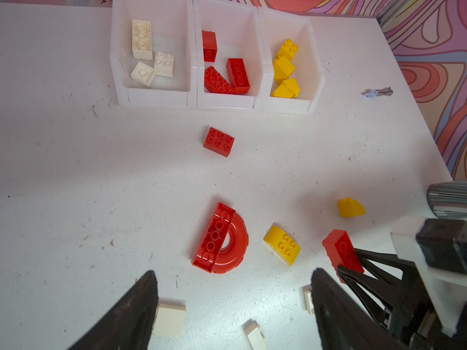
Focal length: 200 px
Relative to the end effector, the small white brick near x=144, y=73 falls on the left.
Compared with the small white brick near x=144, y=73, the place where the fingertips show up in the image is lower.
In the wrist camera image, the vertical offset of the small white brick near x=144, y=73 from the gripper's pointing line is 7.7 cm up.
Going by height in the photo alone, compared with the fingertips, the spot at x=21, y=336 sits lower.
